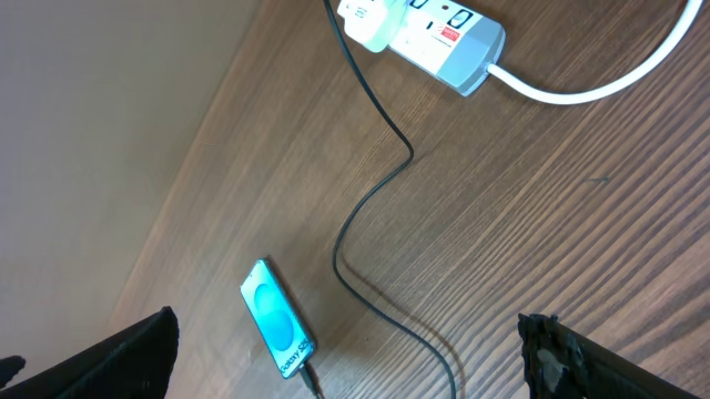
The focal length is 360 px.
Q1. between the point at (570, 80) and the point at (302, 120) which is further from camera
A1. The point at (302, 120)

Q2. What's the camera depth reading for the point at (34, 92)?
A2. 48.6 cm

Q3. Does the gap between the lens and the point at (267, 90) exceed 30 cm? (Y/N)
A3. Y

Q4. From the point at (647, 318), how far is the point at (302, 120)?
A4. 40.7 cm

